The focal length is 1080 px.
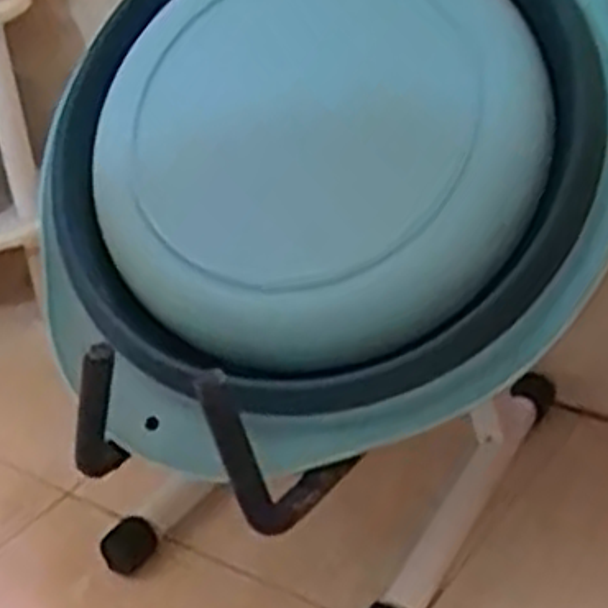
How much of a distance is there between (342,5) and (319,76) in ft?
0.166

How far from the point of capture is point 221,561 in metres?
0.732

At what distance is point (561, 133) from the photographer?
0.602 metres

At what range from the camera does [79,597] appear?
0.728 metres

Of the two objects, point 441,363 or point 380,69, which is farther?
point 380,69

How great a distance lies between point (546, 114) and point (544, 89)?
2.0 centimetres

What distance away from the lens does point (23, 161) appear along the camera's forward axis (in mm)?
967

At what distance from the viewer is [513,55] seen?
0.621 meters

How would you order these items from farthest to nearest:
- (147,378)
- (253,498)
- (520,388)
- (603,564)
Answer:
(520,388) > (603,564) > (147,378) > (253,498)

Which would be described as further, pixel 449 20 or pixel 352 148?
pixel 352 148

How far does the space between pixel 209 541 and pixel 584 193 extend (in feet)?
1.136

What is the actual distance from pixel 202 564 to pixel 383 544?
0.124m

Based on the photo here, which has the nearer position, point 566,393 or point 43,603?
point 43,603

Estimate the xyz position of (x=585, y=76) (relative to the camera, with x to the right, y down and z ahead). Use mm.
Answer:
(156, -126, 610)

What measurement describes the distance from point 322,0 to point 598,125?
7.89 inches

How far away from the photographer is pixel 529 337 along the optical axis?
607 mm

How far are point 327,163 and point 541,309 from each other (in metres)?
0.181

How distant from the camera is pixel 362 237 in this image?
2.292ft

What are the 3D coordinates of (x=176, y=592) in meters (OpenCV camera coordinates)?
(-0.086, 0.195, 0.723)

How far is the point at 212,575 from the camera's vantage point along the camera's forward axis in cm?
72.6

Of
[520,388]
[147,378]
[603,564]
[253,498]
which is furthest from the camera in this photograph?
[520,388]

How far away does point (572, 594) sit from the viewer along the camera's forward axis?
2.249 feet

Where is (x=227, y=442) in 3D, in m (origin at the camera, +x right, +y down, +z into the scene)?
(-0.040, 0.073, 0.563)
